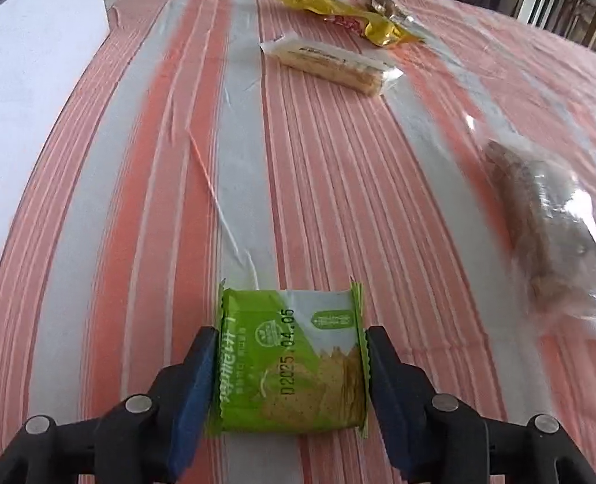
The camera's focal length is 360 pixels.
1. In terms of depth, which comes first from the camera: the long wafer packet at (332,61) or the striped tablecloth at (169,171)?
The striped tablecloth
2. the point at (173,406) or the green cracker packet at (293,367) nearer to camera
The point at (173,406)
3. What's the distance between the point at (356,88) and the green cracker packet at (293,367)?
0.198 meters
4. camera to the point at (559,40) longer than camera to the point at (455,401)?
Yes
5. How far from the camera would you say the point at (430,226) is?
0.170 meters
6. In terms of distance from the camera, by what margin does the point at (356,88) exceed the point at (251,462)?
0.126 meters
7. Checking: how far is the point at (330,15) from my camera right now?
0.291 meters
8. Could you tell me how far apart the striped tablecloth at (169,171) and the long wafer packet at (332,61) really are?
0.140 meters
